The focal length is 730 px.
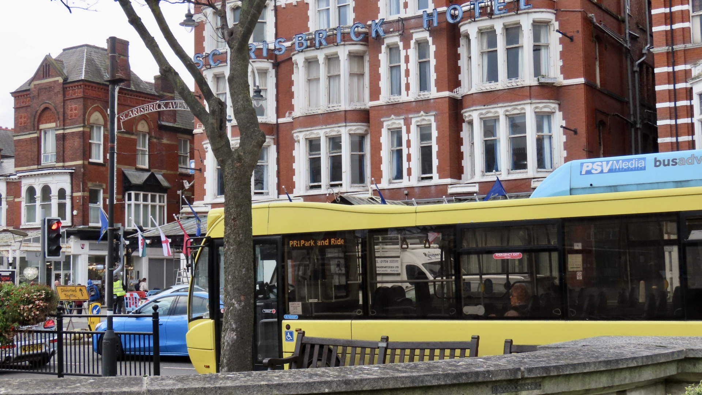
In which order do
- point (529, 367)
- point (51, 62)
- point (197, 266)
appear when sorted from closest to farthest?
point (529, 367) → point (197, 266) → point (51, 62)

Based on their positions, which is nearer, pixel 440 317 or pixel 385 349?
pixel 385 349

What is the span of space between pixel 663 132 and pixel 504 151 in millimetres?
5278

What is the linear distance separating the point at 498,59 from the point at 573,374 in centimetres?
2295

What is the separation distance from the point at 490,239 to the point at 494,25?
1811 cm

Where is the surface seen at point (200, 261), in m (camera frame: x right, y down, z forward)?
(-2.57, 1.10, 12.50)

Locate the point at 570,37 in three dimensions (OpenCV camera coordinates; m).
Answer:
(7.84, -5.72, 26.09)

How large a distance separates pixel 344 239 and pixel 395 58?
62.9 ft

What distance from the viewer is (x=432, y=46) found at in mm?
28078

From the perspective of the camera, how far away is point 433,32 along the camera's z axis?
27984 mm

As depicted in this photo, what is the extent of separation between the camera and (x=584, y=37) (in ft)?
86.6

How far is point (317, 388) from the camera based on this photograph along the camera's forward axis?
4.06 meters

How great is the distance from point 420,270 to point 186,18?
16007 millimetres

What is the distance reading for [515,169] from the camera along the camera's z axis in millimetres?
26312

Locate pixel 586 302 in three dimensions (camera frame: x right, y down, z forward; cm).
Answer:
(306, 137, 952)

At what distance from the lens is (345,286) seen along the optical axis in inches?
436

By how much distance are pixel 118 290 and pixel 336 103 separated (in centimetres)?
1151

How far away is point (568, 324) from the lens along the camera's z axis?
9516 mm

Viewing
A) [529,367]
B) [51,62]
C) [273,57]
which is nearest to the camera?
[529,367]

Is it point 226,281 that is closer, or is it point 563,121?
point 226,281

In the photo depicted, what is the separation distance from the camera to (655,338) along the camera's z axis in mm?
6488

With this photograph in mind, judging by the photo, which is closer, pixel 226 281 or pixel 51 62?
pixel 226 281

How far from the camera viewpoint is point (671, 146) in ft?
79.4
